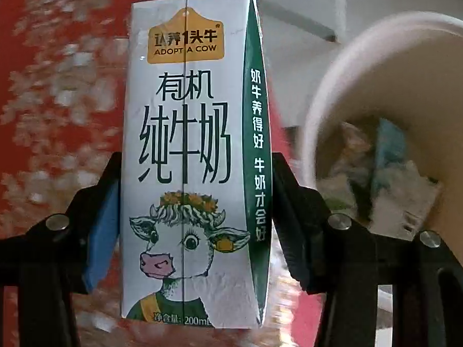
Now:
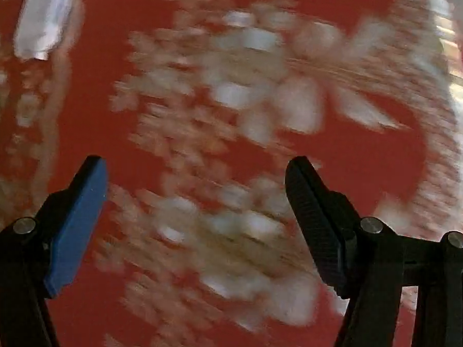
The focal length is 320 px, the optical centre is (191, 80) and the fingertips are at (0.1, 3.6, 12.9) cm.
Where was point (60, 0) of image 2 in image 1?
out of view
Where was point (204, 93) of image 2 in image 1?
[50, 100]
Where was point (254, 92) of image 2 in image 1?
[77, 93]
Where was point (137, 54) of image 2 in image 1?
[14, 85]
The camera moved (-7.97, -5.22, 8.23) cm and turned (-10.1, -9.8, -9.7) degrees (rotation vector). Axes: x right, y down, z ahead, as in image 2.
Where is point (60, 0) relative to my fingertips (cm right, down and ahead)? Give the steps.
Match in image 1: out of view, so can't triangulate
Depth ≈ 23.9 cm
Right of the camera ≈ -10.7 cm
Down from the camera ≈ -6.6 cm
Offset = (right, down, depth) - fingertips = (-10.7, -6.6, 23.9) - (0.1, 3.6, 12.9) = (-10.8, -10.2, 11.0) cm
Would the fingertips close on that exact spot? no
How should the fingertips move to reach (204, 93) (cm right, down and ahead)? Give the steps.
Match in image 1: (50, 100)
Lens distortion: too large to triangulate
Depth ≈ 18.3 cm
Right of the camera = (x - centre x) × depth / focal length = (204 - 191) × 18.3 / 320 = 0.7 cm
Down from the camera = (y - centre y) × depth / focal length = (93 - 80) × 18.3 / 320 = 0.7 cm
Offset = (right, down, depth) - fingertips = (0.7, 0.7, 18.3) - (0.1, 3.6, 12.9) = (0.6, -2.9, 5.4) cm
Would the fingertips close on that exact spot? no
